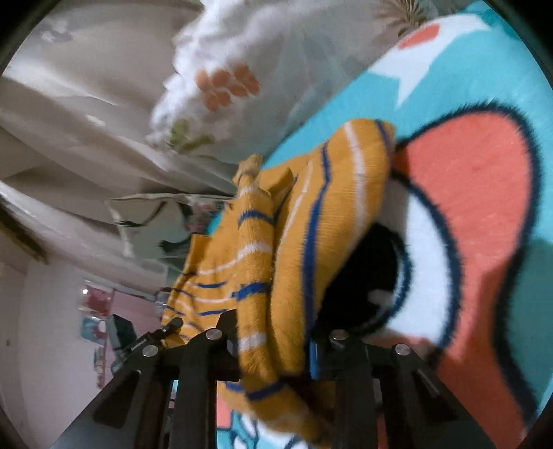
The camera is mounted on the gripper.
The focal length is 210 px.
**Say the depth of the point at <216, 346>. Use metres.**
0.077

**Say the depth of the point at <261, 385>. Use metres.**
0.072

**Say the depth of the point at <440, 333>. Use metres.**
0.068

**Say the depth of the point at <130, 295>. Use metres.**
1.616

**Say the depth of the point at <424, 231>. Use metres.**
0.093

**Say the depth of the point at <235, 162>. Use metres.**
0.365

